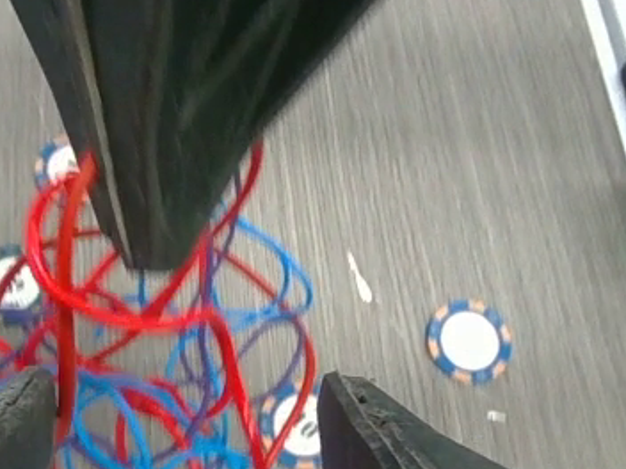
the camera and the spot at (612,279) more than 0.8 m apart? Answer yes or no.
no
The spot at (198,23) vs the spot at (457,349): is the first one nearer the camera? Answer yes or no.
yes
Which is farther away in this picture, the spot at (301,372) or the spot at (175,80)?
The spot at (301,372), it's more distant.
What is the direct line distance between the spot at (168,359) and the spot at (175,80)?
Approximately 0.247 m.
How far is the spot at (2,276) from me, looking through this camera?
0.348 m.
Does the spot at (168,359) lie beyond 0.86 m of the camera? Answer yes or no.
no
Find the distance between the spot at (198,23) and the spot at (612,279).
0.336 m or so.
